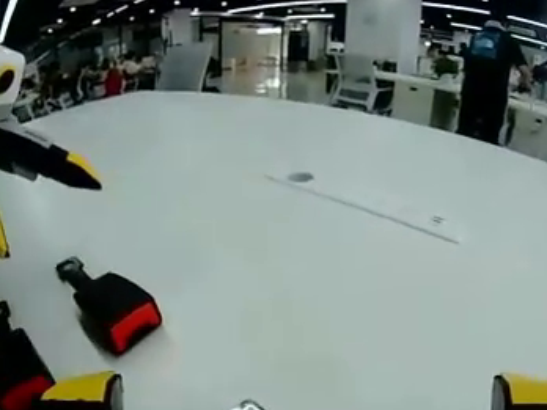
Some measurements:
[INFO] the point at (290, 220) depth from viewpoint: 40 centimetres.
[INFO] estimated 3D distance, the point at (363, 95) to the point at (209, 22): 486 centimetres.
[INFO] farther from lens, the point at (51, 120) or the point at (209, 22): The point at (209, 22).
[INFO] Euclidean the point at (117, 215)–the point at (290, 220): 24 centimetres.
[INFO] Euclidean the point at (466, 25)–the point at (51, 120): 696 centimetres.
